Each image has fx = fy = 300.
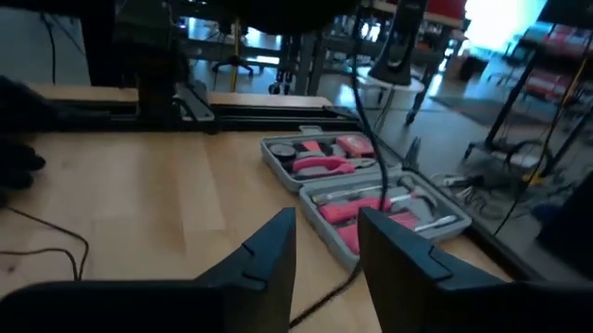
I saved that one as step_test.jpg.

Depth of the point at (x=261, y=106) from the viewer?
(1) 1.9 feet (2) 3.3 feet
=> (1)
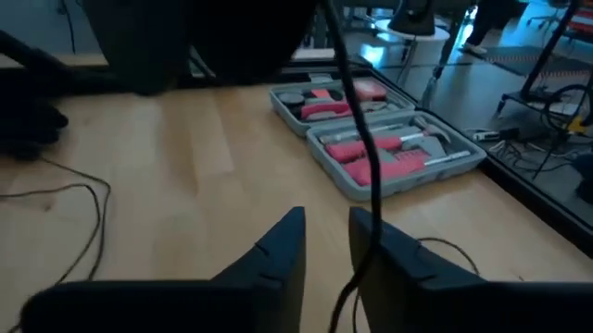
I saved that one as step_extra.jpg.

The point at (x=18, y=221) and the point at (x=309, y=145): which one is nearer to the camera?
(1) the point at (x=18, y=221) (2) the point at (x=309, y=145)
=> (1)
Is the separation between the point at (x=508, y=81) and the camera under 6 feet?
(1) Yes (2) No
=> (2)
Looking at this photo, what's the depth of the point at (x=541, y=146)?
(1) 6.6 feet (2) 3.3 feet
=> (1)
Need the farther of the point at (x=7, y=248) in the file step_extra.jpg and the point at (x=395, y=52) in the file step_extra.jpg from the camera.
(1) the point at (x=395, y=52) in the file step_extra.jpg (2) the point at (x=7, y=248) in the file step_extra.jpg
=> (1)
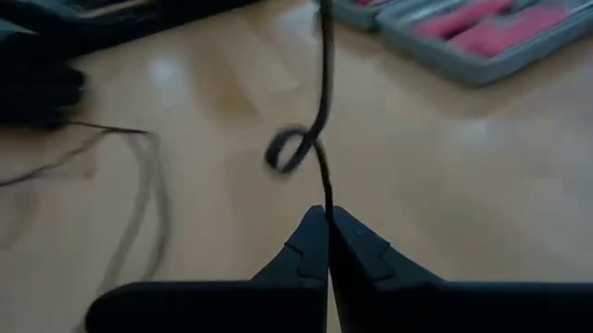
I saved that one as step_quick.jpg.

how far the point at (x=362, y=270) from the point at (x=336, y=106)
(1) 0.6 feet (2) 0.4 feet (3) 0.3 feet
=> (1)
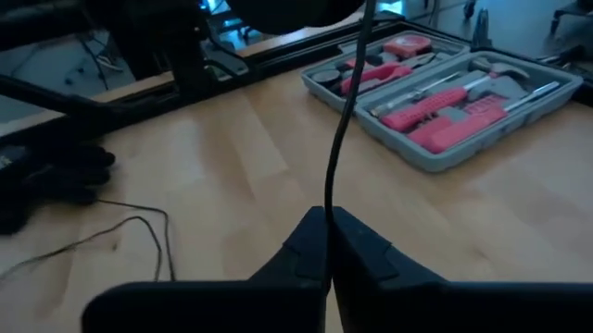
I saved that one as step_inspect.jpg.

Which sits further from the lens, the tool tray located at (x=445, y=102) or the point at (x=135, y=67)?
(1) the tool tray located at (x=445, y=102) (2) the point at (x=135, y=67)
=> (2)
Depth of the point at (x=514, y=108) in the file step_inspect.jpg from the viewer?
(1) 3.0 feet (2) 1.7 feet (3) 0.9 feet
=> (3)
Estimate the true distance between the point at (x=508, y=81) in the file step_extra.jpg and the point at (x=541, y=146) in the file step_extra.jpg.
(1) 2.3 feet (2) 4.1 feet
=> (2)
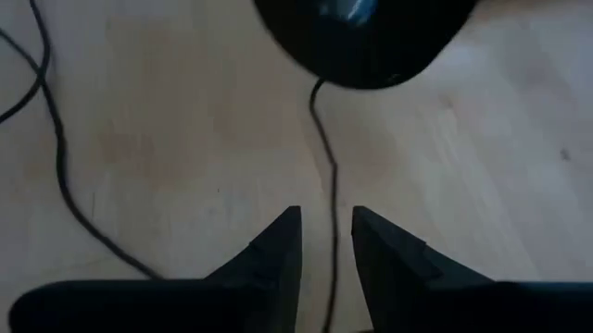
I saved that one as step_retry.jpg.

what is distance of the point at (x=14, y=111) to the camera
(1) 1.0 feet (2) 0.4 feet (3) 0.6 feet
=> (2)
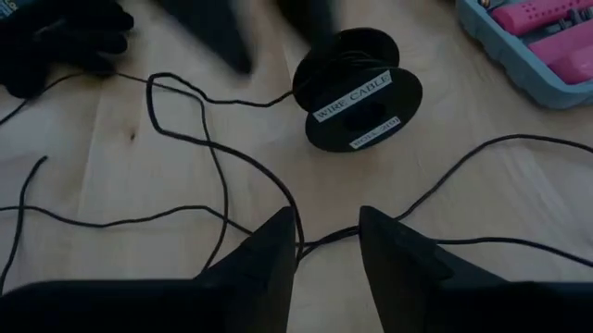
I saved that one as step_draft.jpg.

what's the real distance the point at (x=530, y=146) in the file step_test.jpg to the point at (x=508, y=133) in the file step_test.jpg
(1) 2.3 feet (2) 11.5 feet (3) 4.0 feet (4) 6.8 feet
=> (1)
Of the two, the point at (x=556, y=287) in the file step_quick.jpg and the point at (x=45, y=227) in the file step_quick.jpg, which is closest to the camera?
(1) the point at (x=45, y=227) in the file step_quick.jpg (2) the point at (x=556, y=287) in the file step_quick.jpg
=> (2)
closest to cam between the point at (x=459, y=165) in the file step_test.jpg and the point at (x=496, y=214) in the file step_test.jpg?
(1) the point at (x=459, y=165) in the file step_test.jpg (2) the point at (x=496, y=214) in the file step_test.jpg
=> (2)
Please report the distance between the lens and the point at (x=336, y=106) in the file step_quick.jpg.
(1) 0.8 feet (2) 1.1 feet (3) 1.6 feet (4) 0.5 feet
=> (1)
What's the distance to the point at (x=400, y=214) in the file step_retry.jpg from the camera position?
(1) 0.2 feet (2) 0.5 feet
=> (2)
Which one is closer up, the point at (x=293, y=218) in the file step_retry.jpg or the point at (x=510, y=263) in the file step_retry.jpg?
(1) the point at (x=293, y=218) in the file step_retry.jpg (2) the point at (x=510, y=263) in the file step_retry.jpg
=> (1)
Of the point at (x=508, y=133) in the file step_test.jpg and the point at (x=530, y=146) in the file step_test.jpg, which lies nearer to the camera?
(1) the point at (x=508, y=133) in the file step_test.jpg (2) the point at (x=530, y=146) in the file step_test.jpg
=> (2)
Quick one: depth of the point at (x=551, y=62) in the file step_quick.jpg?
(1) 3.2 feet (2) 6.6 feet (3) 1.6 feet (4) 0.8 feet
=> (4)
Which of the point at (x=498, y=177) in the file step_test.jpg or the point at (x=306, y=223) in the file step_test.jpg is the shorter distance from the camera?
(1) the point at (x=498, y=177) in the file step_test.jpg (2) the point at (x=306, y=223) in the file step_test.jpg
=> (2)
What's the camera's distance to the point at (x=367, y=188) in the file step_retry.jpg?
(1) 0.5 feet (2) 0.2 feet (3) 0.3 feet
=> (1)
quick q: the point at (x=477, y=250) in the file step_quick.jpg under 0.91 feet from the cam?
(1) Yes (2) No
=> (1)
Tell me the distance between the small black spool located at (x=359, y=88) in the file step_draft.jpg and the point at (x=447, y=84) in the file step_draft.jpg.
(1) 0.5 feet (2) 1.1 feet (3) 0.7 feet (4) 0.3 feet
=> (4)
